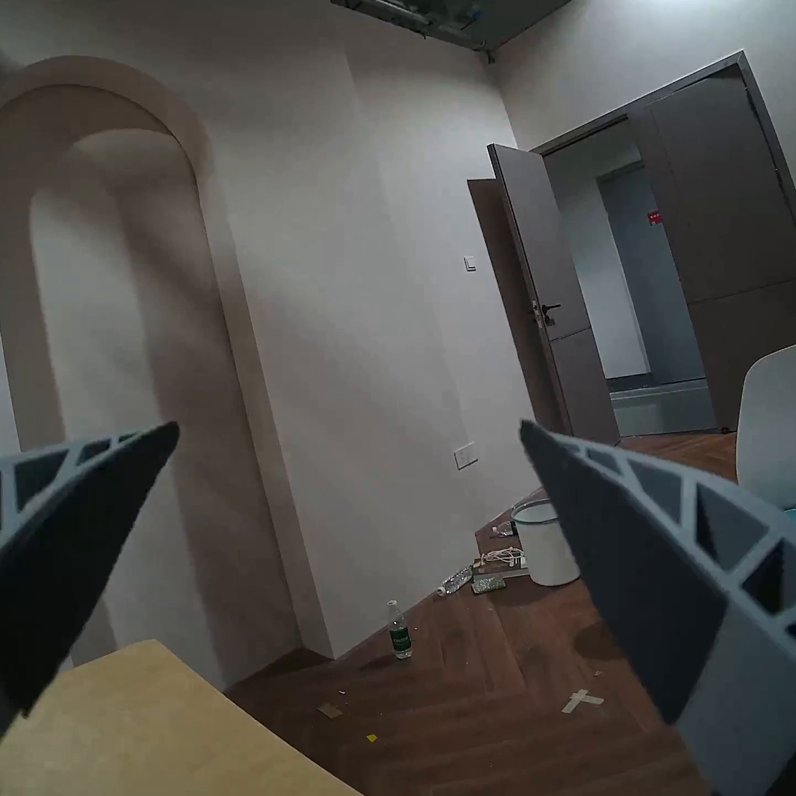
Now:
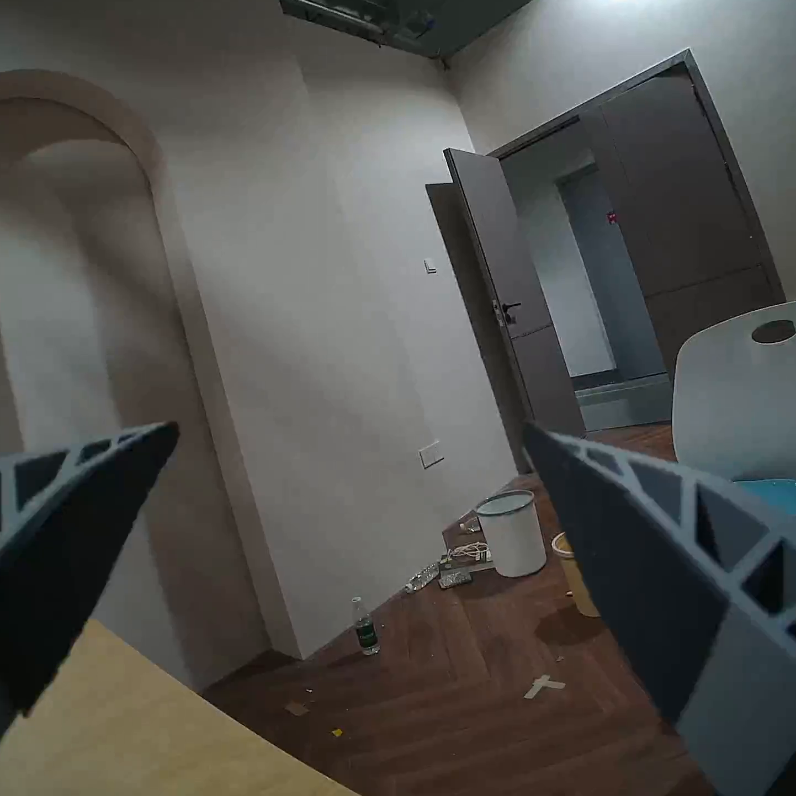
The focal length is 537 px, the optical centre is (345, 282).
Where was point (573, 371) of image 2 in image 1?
[608, 374]
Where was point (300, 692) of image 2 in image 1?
[333, 694]
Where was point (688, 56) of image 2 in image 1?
[741, 57]
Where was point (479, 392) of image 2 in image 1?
[515, 394]
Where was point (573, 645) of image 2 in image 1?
[612, 660]
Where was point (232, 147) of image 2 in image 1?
[278, 139]
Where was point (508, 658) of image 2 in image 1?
[545, 670]
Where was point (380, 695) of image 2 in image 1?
[415, 701]
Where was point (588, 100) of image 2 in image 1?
[637, 99]
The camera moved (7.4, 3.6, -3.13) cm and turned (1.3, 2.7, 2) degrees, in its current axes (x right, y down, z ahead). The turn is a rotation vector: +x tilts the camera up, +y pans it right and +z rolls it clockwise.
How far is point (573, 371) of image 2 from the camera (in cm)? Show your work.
In image 1: (608, 374)
Lens distortion: small
Corrected for the turn = (608, 374) rotated by (-1.3, -2.7, -2) degrees = (581, 376)
Disparity in x = 581 - 573 = 8 px, too small to triangulate
Depth ≈ 540.2 cm
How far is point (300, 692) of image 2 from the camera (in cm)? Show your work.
In image 1: (333, 694)
Lens distortion: too large to triangulate
Depth ≈ 150.9 cm
